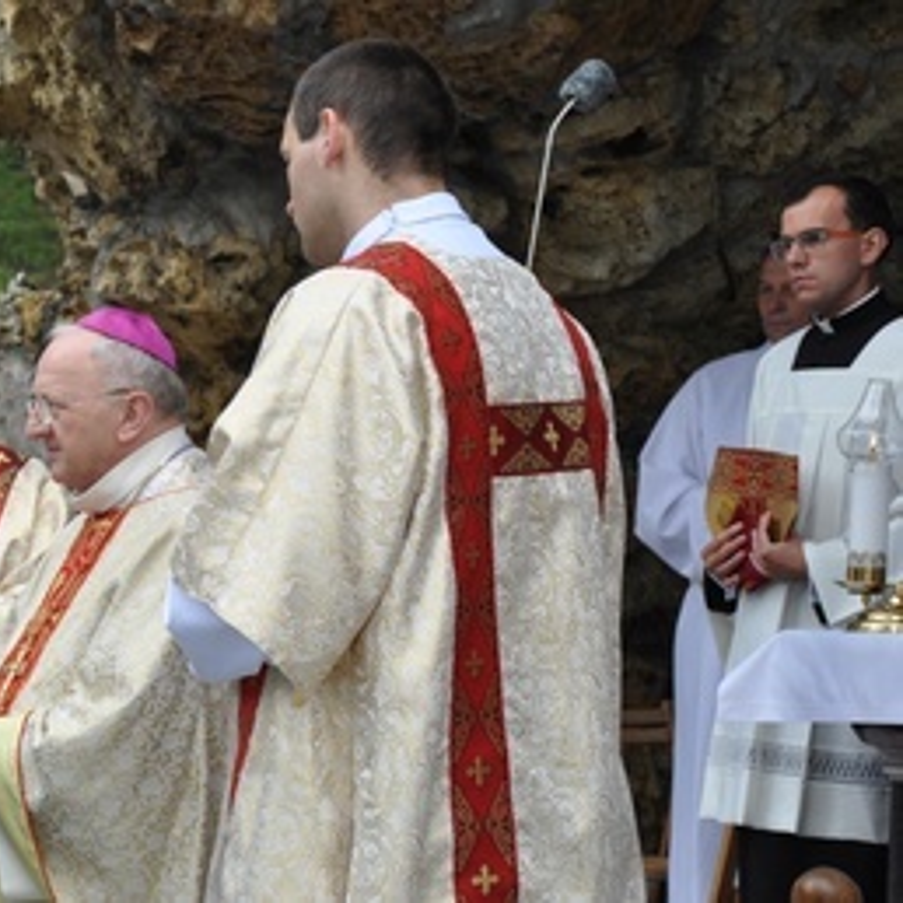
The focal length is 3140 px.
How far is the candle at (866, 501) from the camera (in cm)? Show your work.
Edges: (872, 461), (866, 554)
Real size ~ 22.1 cm
Apparent size = sqrt((872 - 866)**2 + (554 - 461)**2) = 93 px
Depth = focal length * real size / apparent size = 3140 * 22.1 / 93 = 746.2 cm
